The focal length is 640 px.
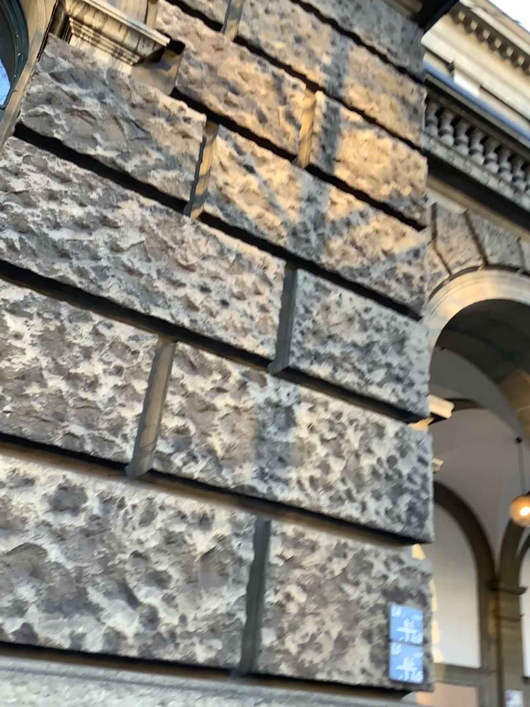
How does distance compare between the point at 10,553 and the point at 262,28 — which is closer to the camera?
the point at 10,553

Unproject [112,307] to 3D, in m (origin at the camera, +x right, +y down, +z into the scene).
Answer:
(-0.50, -0.15, 2.09)

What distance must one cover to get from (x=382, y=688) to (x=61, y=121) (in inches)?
86.4

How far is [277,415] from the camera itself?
229cm

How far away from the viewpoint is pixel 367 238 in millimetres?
2878

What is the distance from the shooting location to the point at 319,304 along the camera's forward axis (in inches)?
102

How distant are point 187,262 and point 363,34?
2.04 m

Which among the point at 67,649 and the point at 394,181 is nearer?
the point at 67,649

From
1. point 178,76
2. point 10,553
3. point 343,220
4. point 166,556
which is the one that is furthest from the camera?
point 343,220

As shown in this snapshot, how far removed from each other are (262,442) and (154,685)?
2.66 feet

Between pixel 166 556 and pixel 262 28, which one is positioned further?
pixel 262 28

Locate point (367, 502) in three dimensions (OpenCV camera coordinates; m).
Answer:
(0.37, 0.55, 2.34)

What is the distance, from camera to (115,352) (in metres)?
2.03

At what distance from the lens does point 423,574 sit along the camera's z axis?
7.75 feet

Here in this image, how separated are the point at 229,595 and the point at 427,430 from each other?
117cm

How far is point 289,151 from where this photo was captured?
281cm

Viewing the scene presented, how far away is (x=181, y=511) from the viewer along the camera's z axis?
76.7 inches

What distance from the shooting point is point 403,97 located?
11.3 ft

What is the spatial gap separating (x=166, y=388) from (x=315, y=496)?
651mm

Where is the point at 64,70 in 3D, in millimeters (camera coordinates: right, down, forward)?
(-721, -1015, 2276)

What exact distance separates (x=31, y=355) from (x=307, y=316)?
3.61ft

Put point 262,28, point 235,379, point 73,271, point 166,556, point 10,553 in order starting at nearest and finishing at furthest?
point 10,553
point 166,556
point 73,271
point 235,379
point 262,28

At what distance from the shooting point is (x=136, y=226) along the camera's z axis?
87.5 inches
